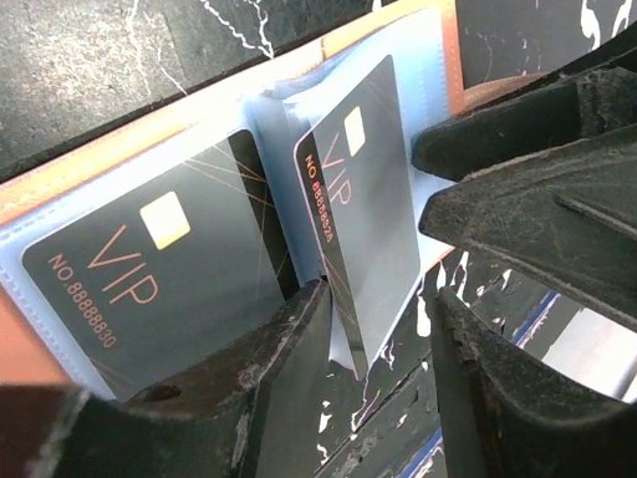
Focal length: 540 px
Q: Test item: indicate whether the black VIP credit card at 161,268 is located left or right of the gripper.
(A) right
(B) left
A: B
